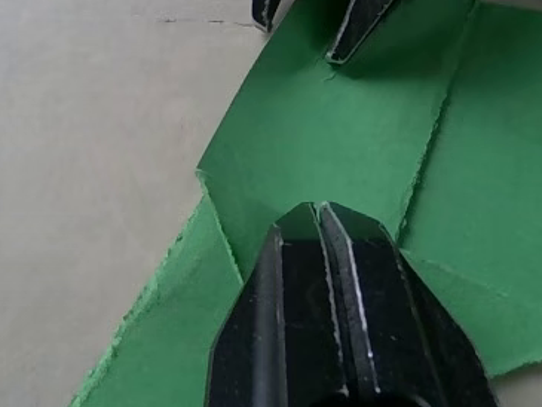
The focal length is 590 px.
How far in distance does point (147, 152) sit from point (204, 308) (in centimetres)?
3.7

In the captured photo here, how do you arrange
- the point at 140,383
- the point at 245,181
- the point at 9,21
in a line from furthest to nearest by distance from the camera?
the point at 9,21 > the point at 245,181 > the point at 140,383

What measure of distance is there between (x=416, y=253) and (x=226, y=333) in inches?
1.89

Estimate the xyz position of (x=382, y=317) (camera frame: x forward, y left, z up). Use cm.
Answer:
(6.5, -1.2, -1.2)

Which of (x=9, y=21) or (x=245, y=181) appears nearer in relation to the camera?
(x=245, y=181)

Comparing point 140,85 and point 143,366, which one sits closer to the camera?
point 143,366

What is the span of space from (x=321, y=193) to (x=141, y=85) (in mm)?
47

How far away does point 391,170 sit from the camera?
0.111 metres

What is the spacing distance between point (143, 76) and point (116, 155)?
0.021 m

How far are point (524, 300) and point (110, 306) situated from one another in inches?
2.75

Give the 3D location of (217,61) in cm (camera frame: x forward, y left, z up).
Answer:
(13.0, 1.2, 3.2)

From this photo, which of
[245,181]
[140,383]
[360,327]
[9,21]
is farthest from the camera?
[9,21]

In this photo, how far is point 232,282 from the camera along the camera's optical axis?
98 mm

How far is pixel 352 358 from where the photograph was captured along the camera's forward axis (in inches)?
2.44

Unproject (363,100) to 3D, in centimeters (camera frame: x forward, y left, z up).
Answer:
(12.0, -1.9, 2.1)

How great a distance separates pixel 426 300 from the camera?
0.230ft

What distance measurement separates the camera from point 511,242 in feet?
0.341

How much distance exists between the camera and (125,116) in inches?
4.78

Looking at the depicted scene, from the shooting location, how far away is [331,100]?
0.120 m

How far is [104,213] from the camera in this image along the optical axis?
109 mm

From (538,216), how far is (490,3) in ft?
0.183

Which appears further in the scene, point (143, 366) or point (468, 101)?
point (468, 101)

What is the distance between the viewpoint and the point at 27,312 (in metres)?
0.099
